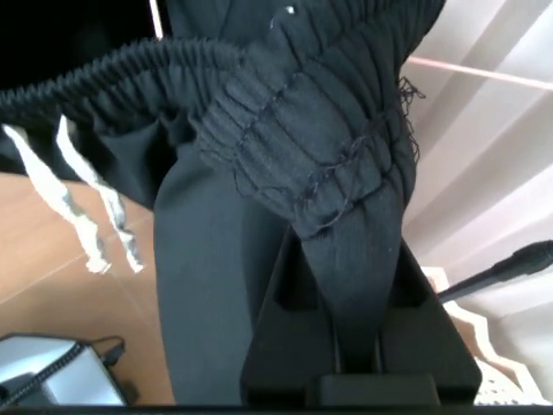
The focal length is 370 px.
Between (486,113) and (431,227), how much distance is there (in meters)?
0.475

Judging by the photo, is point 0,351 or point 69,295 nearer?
point 0,351

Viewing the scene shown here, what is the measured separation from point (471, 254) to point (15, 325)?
50.03 inches

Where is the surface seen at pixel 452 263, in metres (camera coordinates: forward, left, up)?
(1.160, -0.574, -0.182)

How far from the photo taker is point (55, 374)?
2.512 feet

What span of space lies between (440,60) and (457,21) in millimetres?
90

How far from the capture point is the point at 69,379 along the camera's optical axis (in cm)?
76.9

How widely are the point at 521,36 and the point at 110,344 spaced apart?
1051 millimetres

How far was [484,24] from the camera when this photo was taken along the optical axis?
0.662m

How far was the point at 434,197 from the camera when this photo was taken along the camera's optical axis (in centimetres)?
105.6

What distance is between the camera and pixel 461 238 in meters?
1.068

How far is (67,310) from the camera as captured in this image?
103.1cm

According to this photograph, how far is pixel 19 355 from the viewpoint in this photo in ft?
2.599

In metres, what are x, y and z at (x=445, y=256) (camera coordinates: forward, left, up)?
(1.166, -0.553, -0.160)

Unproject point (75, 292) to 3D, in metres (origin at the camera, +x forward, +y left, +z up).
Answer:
(1.055, 0.546, -0.232)

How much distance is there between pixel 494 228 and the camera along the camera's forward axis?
36.81 inches

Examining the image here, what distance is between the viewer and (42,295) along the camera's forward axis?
3.403 ft

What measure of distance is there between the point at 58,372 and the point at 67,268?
380 millimetres

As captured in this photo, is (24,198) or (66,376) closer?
(66,376)

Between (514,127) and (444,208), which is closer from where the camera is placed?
(514,127)

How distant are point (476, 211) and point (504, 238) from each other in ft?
0.317
